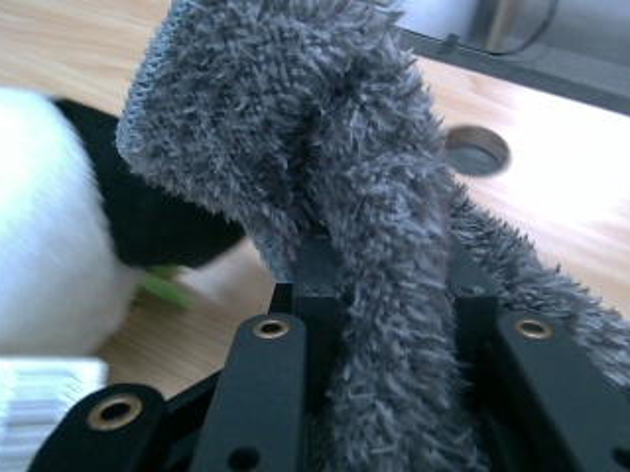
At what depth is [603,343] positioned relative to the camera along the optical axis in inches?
3.37

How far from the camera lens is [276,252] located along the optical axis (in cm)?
10.0

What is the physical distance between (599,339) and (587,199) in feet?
0.657

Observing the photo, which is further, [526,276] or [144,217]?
[144,217]

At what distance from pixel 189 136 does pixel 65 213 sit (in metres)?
0.073

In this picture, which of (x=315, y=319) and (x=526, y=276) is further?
(x=526, y=276)

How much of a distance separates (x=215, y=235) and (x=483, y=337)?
0.402ft

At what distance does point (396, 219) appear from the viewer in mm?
80

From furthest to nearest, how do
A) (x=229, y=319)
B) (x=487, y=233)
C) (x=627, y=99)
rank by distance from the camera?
(x=627, y=99) → (x=229, y=319) → (x=487, y=233)

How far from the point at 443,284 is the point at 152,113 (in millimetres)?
70

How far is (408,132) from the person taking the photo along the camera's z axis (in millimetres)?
85

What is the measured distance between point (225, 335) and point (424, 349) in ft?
0.523

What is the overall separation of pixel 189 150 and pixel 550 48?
165.5 centimetres

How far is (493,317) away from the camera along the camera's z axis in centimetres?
7.5

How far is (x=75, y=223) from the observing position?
0.144m

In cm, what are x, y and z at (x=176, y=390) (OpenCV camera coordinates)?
(-6.4, 7.2, 20.2)

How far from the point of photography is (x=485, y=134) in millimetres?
292

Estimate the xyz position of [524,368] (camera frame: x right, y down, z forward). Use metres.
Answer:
(0.031, 0.019, 0.060)

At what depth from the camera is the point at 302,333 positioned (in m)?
0.071

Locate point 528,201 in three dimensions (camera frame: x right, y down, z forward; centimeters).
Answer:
(13.0, -2.1, 25.2)

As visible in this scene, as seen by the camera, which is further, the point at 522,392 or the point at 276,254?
the point at 276,254

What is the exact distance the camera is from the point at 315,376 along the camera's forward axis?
7.9cm

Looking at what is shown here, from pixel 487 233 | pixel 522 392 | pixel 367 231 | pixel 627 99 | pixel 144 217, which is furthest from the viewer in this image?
pixel 627 99
